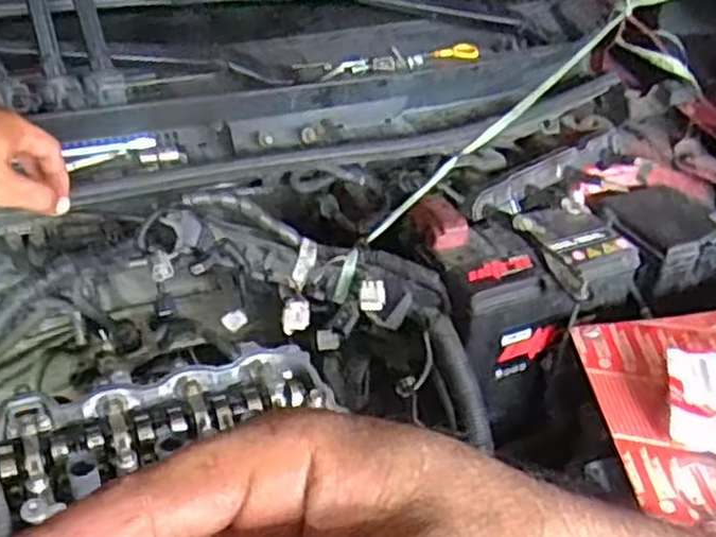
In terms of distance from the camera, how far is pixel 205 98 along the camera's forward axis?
33.30 inches

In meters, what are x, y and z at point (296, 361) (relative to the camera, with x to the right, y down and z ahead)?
(-0.066, 0.100, 0.844)

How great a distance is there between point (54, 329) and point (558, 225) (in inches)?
27.23

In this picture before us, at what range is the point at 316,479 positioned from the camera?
17.8 cm

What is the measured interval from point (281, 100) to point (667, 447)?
532 millimetres

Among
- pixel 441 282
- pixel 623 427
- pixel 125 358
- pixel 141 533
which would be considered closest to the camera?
pixel 141 533

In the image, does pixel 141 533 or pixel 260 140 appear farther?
pixel 260 140

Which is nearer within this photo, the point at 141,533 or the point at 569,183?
the point at 141,533

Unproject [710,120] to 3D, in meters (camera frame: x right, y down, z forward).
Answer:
(0.471, -0.198, 1.066)

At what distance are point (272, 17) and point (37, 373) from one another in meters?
0.551

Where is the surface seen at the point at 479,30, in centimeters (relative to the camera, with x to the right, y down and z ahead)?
(16.3, -31.9, 105.9)

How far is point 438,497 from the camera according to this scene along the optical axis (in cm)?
17.3

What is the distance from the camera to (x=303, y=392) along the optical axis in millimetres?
822

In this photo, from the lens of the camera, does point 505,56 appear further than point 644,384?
Yes

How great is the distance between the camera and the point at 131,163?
80.4cm

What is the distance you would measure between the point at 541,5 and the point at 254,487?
3.587ft

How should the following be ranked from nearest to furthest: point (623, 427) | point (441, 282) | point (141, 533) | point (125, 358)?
point (141, 533) < point (623, 427) < point (441, 282) < point (125, 358)

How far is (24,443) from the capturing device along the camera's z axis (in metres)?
0.738

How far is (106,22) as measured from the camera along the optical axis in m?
0.867

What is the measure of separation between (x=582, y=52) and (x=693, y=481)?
0.641 m

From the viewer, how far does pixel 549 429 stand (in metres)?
0.929

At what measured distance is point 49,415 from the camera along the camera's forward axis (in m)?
0.761

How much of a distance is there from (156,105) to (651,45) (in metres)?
0.735
